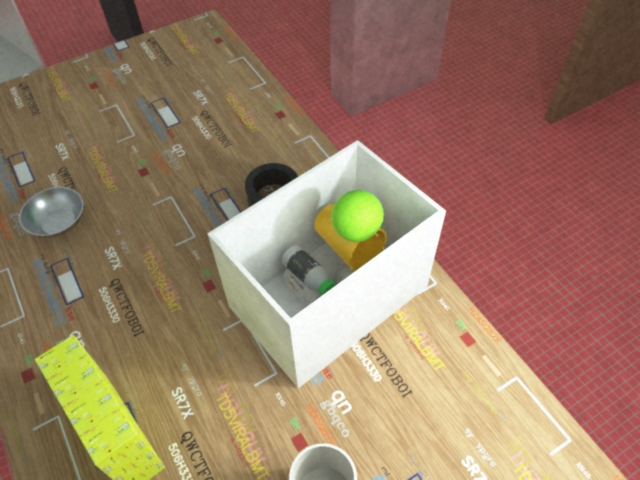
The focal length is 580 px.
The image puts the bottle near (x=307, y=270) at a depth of 98.1 cm.
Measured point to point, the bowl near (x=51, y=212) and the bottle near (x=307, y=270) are 56.9 cm apart.
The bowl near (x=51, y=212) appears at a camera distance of 118.2 cm.
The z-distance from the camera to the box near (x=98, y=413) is 77.7 cm.
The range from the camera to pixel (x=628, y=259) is 207.0 cm.
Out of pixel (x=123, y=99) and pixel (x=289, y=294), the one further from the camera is pixel (x=123, y=99).
